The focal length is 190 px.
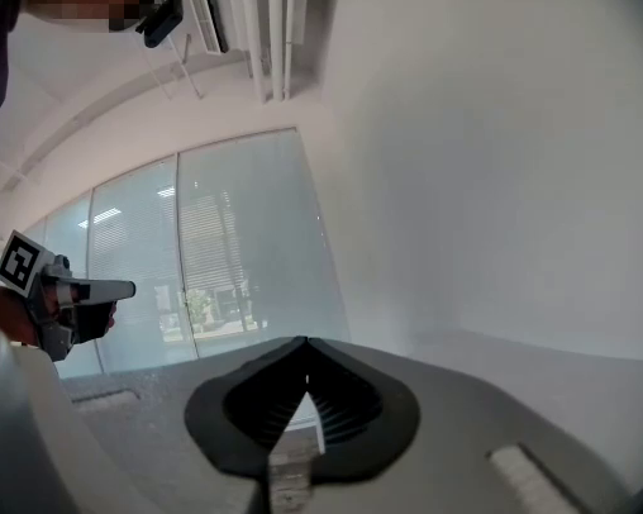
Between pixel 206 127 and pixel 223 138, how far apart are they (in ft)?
0.68

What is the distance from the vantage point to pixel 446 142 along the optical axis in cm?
44.6

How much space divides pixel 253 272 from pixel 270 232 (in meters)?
0.27

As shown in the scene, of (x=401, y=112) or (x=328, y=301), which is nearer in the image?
(x=401, y=112)

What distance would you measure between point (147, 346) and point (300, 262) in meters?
1.23

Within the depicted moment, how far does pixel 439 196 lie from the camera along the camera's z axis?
1.789 feet

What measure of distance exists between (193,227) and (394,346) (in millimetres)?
1419

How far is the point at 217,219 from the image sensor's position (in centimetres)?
110.4

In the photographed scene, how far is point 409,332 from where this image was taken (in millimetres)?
849

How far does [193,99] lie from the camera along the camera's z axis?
44.41 inches

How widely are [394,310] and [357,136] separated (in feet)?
3.15

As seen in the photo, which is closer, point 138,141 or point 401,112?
point 401,112

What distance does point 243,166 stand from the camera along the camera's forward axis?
1.15 metres

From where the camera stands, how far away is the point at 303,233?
1187mm

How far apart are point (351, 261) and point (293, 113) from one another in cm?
118.5

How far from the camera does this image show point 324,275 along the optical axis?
46.99 inches

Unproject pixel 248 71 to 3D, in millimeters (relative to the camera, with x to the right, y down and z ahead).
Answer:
(-621, -1672, 1213)

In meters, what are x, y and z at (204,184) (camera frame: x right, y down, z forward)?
(-0.789, -0.492, 1.104)

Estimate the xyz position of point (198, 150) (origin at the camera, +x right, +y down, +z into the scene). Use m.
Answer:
(-0.891, -0.781, 1.111)

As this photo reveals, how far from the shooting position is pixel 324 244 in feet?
3.95

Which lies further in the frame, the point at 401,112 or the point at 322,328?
the point at 322,328
